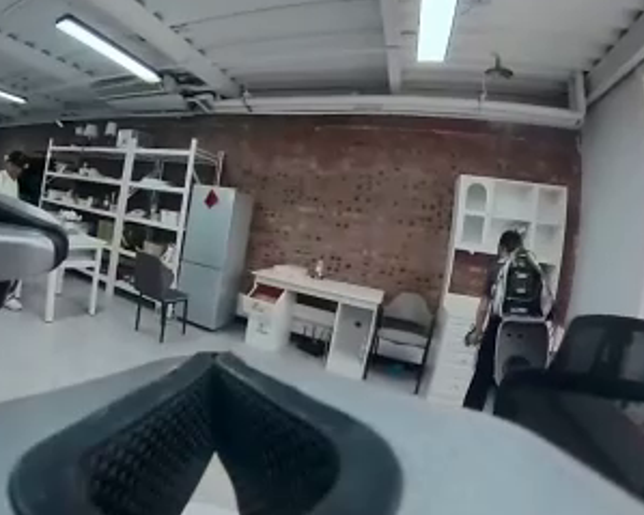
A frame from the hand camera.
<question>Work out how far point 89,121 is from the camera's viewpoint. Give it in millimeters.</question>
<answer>The depth is 4211 mm.</answer>
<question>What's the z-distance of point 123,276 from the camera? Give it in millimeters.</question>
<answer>Its depth is about 3815 mm.</answer>
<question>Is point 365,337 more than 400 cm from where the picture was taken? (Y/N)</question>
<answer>N</answer>
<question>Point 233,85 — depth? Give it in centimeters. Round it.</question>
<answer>356 cm from the camera.</answer>
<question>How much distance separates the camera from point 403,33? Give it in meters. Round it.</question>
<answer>The depth is 2.40 m.</answer>
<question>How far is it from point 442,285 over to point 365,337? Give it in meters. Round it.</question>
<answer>Estimated: 0.94 m.</answer>
